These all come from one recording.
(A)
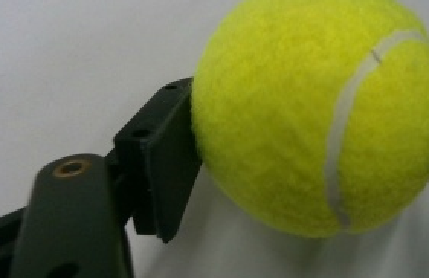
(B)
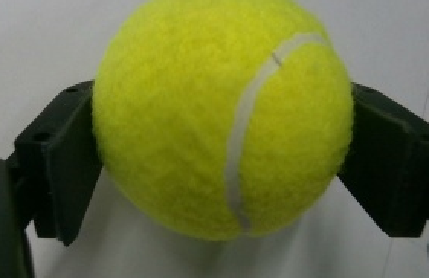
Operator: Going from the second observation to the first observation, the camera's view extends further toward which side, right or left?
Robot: left
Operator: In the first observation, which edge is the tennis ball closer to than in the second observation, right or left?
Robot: right
